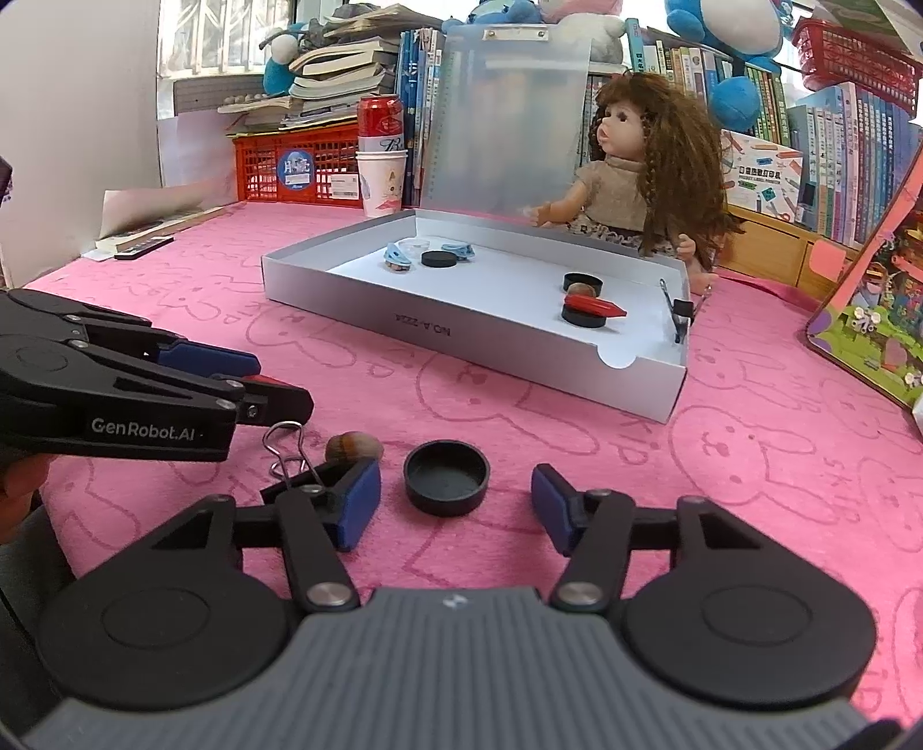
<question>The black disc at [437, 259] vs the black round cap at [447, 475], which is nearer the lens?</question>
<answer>black round cap</answer>
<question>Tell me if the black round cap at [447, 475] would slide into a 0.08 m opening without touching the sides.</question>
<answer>Yes</answer>
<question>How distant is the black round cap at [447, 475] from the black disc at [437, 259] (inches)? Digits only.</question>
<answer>10.5</answer>
